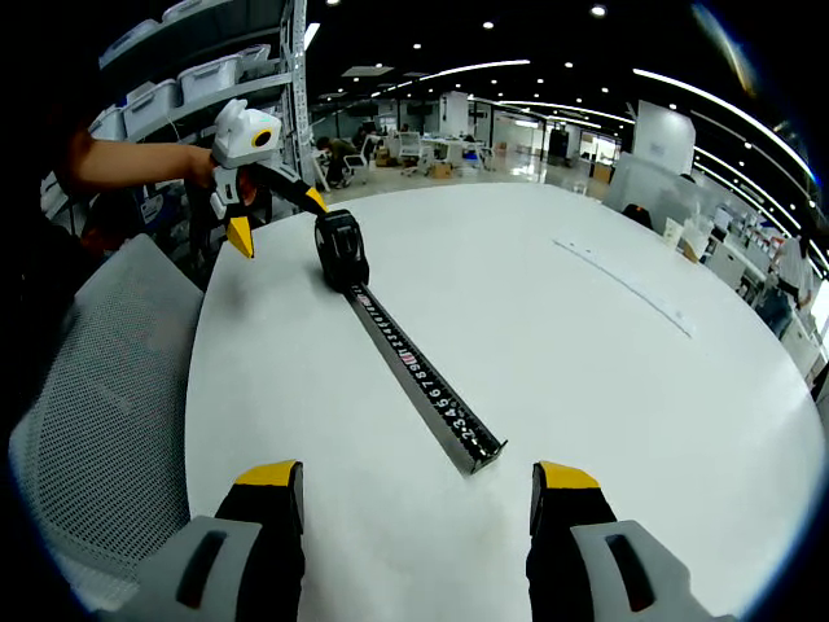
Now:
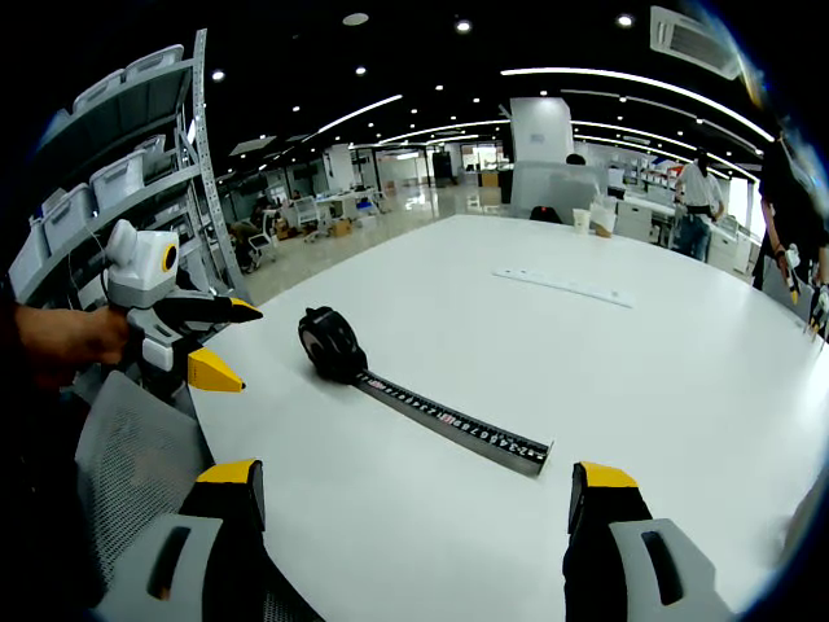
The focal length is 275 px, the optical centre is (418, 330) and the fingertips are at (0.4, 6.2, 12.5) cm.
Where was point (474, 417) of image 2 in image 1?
[436, 369]
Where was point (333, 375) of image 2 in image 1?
[330, 280]
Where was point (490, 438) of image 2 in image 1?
[439, 400]
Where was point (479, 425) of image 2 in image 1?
[437, 380]
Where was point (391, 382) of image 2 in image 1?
[379, 303]
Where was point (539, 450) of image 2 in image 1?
[486, 442]
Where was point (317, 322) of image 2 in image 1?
[329, 220]
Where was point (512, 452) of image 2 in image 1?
[453, 430]
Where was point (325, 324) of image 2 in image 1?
[335, 223]
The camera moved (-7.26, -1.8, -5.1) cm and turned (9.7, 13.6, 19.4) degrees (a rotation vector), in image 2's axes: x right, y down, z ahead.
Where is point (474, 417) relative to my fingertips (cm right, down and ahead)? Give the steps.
Match in image 1: (436, 369)
Lens distortion: small
With the camera's turn undone = (436, 369) rotated by (-9.7, -13.6, -19.4) degrees = (392, 420)
Disparity in x = 392 - 474 = -82 px
Pixels from centre = 392 - 418 = -26 px
Depth = (focal length × move right - pixels from centre × move ahead) / disparity = (275 × (-7.26) - (-26) × (-5.1)) / (-82) = (-1996.5 - 132.6) / (-82) = -2129.1 / (-82) = 26.0 cm
Right of the camera ≈ 5.6 cm
Down from the camera ≈ 8.7 cm
From the fingertips = (right, down, depth) - fingertips = (5.6, 8.7, 26.0) - (0.4, 6.2, 12.5) = (5.2, 2.5, 13.5) cm
Between the fingers? no
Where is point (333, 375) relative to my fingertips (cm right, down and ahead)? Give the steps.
Match in image 1: (330, 280)
Lens distortion: small
With the camera's turn undone = (330, 280) rotated by (-9.7, -13.6, -19.4) degrees = (247, 371)
Disparity in x = 247 - 333 = -86 px
Pixels from centre = 247 - 418 = -171 px
Depth = (focal length × move right - pixels from centre × move ahead) / disparity = (275 × (-7.26) - (-171) × (-5.1)) / (-86) = (-1996.5 - 872.1) / (-86) = -2868.6 / (-86) = 33.4 cm
Right of the camera ≈ -10.7 cm
Down from the camera ≈ 5.6 cm
From the fingertips = (right, down, depth) - fingertips = (-10.7, 5.6, 33.4) - (0.4, 6.2, 12.5) = (-11.1, -0.6, 20.9) cm
Between the fingers? no
